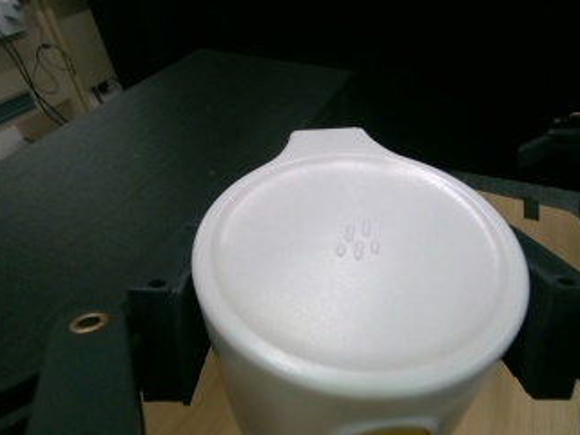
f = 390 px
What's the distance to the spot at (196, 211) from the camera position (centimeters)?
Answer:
27.7 cm
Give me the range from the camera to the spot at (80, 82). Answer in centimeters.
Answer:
163.0 cm
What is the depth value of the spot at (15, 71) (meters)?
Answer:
1.427 m
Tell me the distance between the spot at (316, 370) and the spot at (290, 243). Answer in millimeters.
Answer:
27 mm
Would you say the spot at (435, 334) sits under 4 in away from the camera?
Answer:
yes
